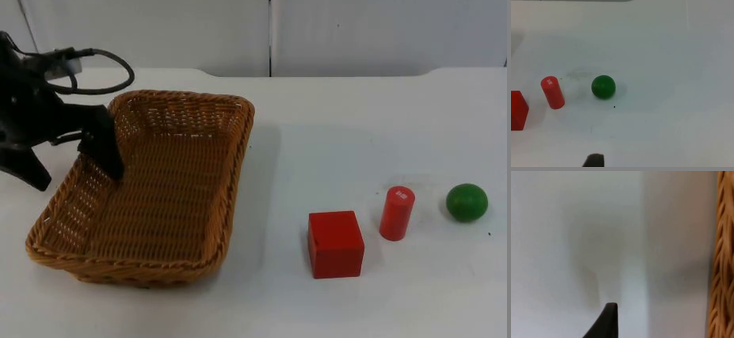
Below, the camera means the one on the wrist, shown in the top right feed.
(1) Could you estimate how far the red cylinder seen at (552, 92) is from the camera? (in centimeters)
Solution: 46.7 cm from the camera.
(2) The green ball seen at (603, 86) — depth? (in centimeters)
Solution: Roughly 49.1 cm from the viewpoint.
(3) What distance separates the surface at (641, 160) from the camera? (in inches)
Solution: The depth is 16.7 in.
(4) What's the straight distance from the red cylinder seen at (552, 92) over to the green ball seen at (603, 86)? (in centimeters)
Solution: Just about 9.0 cm.
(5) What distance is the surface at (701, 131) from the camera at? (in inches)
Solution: Estimated at 18.1 in.
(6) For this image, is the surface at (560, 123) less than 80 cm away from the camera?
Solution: yes
